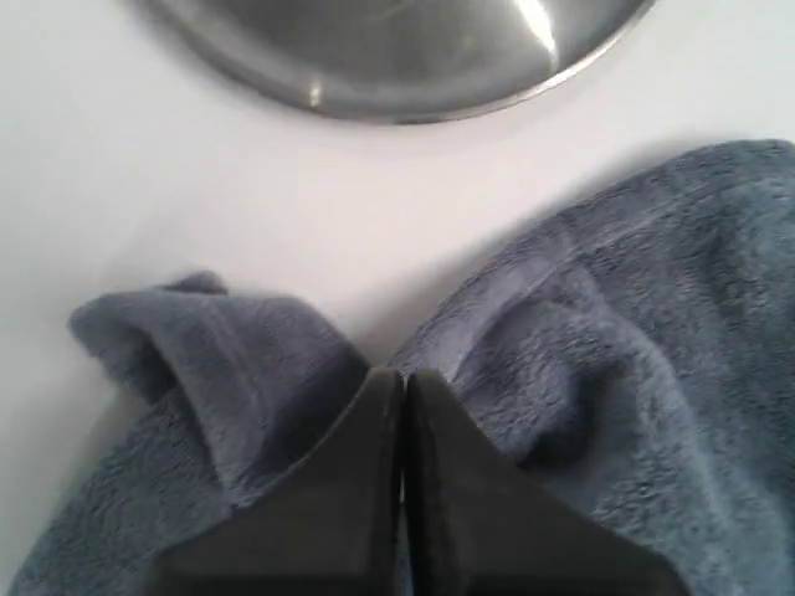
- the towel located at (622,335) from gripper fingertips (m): 0.117
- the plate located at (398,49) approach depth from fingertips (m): 0.177
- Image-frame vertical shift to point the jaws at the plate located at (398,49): up
